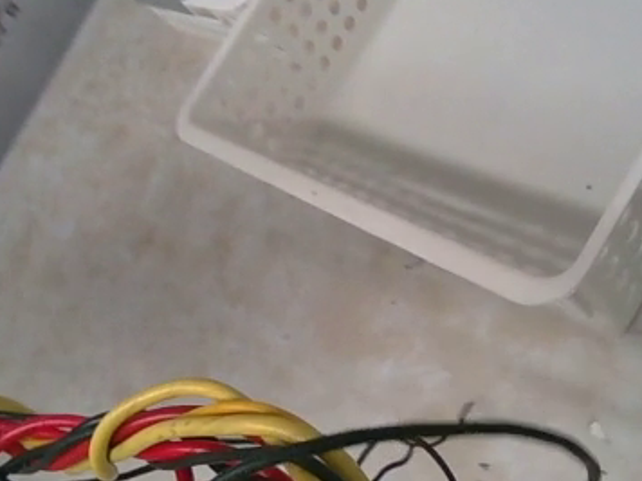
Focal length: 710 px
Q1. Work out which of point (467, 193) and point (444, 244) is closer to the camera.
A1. point (444, 244)

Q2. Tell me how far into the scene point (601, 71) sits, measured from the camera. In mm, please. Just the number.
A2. 344

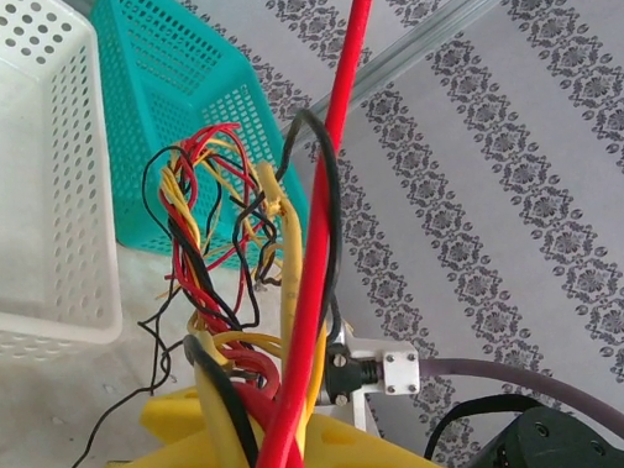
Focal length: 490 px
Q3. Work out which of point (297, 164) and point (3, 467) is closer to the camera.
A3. point (3, 467)

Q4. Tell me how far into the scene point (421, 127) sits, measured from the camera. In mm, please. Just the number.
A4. 845

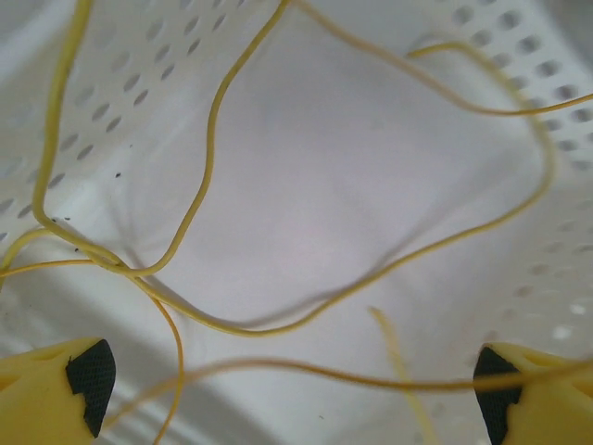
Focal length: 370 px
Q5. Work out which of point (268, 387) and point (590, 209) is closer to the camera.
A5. point (268, 387)

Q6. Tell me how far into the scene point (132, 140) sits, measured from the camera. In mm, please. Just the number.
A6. 155

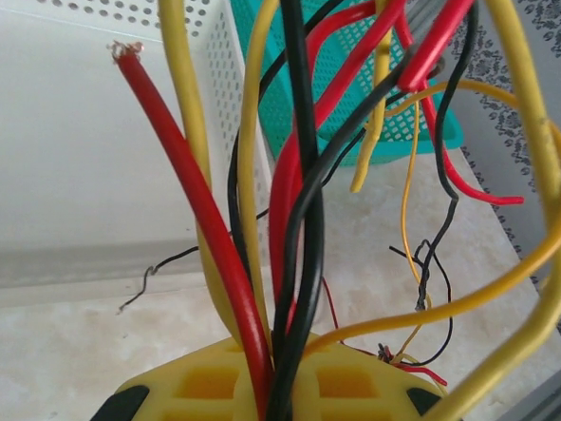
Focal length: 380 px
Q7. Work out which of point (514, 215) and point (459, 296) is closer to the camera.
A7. point (459, 296)

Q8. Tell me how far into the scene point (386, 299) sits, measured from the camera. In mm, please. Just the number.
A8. 449

